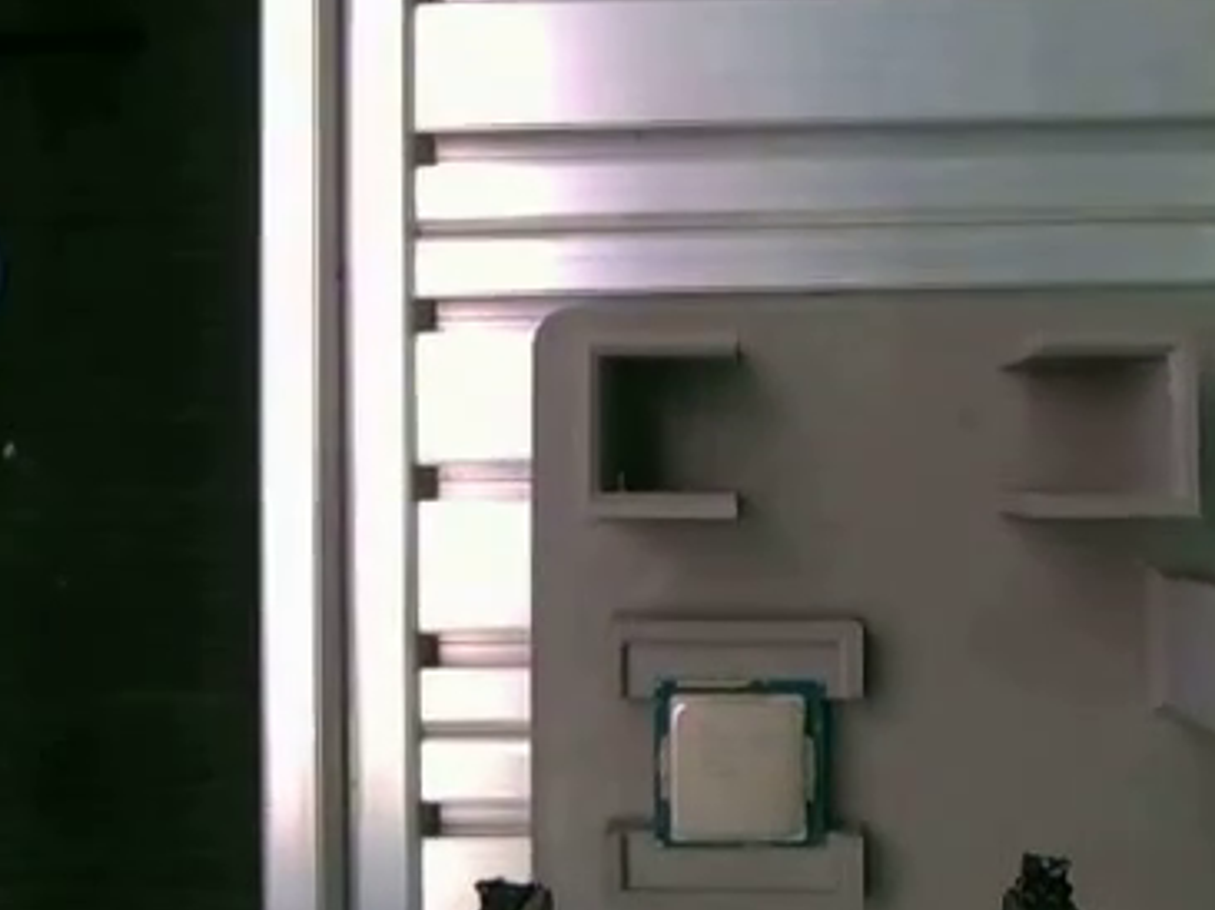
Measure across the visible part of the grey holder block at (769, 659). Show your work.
Real size ≈ 5.5 cm
Edges: (619, 659), (864, 659)
Apparent size = 864 - 619 = 245 px
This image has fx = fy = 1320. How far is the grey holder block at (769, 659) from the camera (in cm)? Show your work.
Distance from the camera = focal length · real size / apparent size = 1320 · 5.5 / 245 = 29.6 cm
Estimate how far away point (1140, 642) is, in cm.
30.1
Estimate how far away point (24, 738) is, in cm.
116.4
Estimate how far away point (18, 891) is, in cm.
115.8
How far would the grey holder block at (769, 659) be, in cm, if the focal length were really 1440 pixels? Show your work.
Distance from the camera = focal length · real size / apparent size = 1440 · 5.5 / 245 = 32.3 cm
